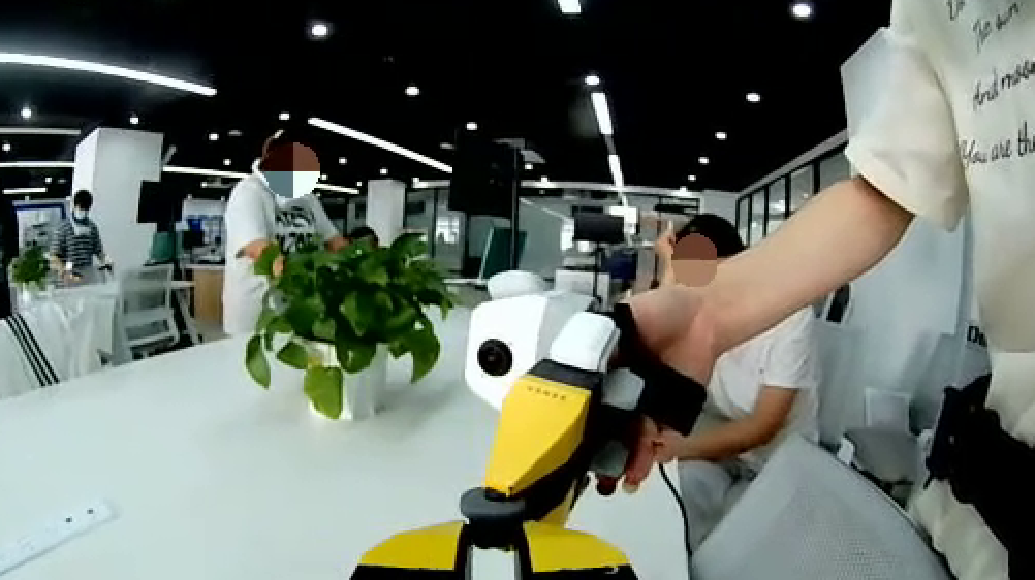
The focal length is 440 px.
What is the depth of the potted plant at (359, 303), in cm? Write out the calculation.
Actual size ≈ 27.1 cm
Edges: (320, 412), (381, 245)
Size in pixels = √((381 - 320)² + (412 - 245)²) = 178 px
Distance = focal length × actual size / size in pixels = 440 × 27.1 / 178 = 67.0 cm
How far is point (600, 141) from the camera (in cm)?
519.2
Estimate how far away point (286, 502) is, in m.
0.436
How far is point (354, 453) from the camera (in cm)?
57.5
